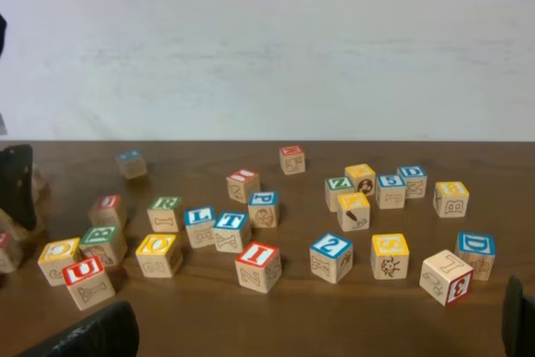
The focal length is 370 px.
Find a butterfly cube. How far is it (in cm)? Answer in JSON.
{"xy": [332, 248], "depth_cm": 32.9}
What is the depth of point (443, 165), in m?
0.524
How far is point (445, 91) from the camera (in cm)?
56.0
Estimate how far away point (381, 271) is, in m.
0.330
